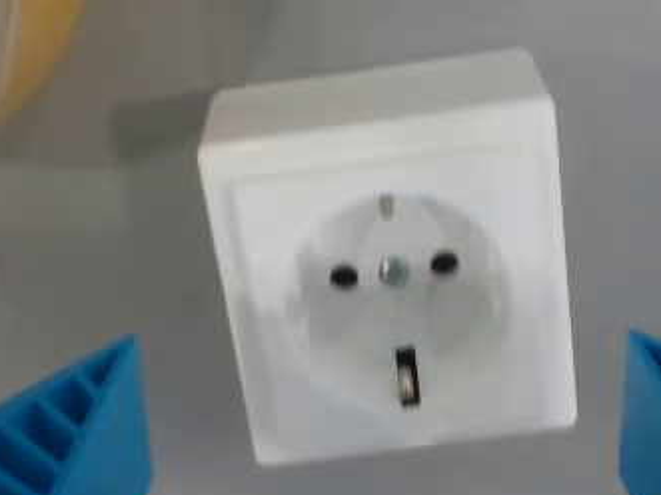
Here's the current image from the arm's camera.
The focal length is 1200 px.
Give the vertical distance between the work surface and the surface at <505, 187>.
It's 4.9 centimeters up.
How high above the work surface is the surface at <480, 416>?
Its height is 4.8 centimeters.
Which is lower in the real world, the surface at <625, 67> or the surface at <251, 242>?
The surface at <625, 67> is lower.
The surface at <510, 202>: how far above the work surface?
Its height is 4.9 centimeters.
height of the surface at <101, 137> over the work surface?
It's 0.0 centimeters up.
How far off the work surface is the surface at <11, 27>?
Its height is 5.1 centimeters.
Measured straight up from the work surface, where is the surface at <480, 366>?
Its height is 4.8 centimeters.
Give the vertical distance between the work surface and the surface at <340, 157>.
It's 4.8 centimeters up.
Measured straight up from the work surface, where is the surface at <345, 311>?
It's 3.3 centimeters up.
